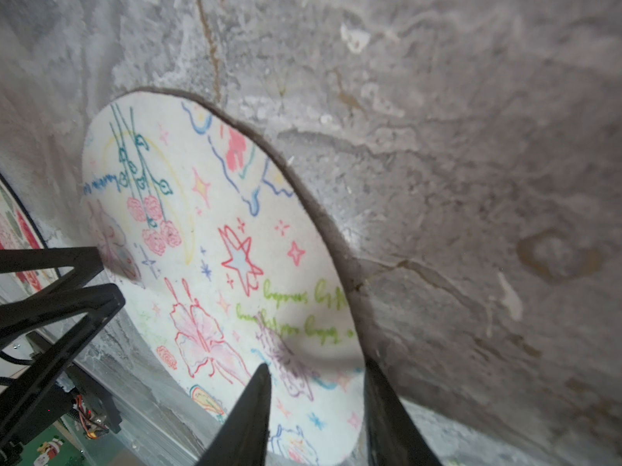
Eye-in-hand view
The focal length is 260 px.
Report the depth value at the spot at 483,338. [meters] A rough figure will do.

0.07 m

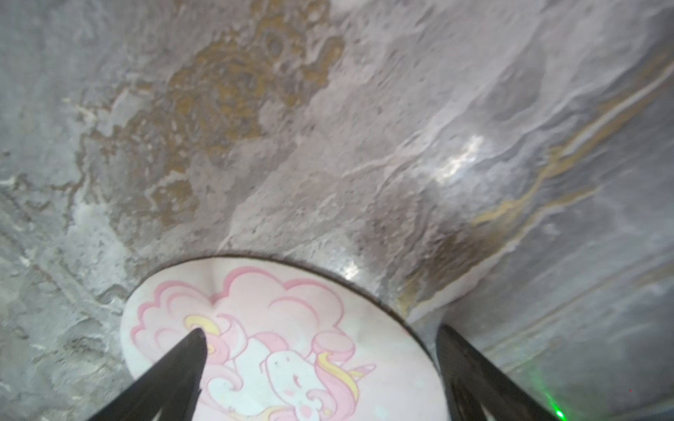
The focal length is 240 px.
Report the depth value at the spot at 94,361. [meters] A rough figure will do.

0.15 m

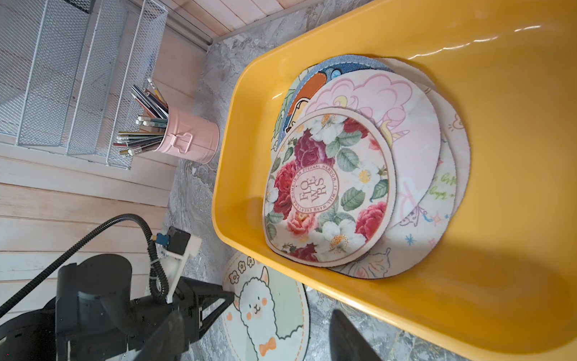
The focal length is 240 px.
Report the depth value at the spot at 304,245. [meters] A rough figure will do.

0.28 m

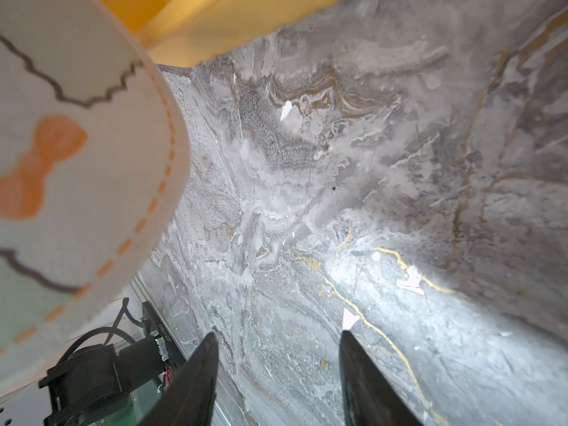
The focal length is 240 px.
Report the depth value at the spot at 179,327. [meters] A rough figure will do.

0.37 m

